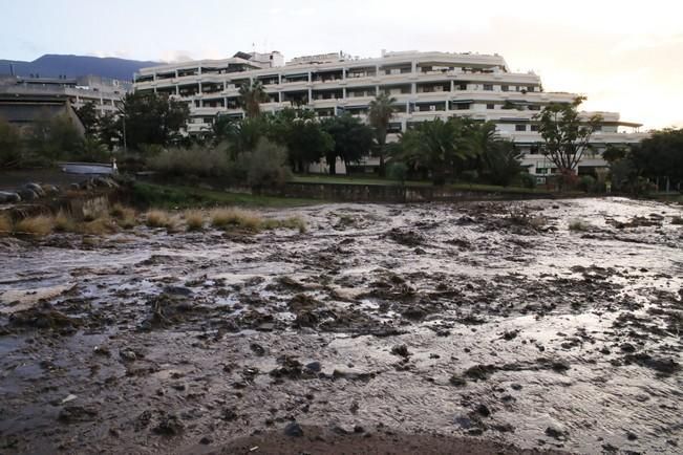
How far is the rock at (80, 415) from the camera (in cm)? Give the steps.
Endpoints: (58, 414), (97, 414)
Actual span ≈ 37.2 cm
Apparent span = 97 − 58 = 39 px
Focal length ≈ 560 px
Distance from the camera = focal length × actual span ÷ apparent span = 560 × 37.2 ÷ 39 = 534.2 cm
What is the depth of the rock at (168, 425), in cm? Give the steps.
Endpoints: (153, 428), (183, 428)
Actual span ≈ 28.0 cm
Apparent span = 183 − 153 = 30 px
Distance from the camera = focal length × actual span ÷ apparent span = 560 × 28.0 ÷ 30 = 522.7 cm
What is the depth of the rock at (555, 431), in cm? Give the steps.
Endpoints: (546, 428), (567, 437)
Actual span ≈ 22.2 cm
Apparent span = √((567 − 546)² + (437 − 428)²) = 23 px
Distance from the camera = focal length × actual span ÷ apparent span = 560 × 22.2 ÷ 23 = 540.5 cm
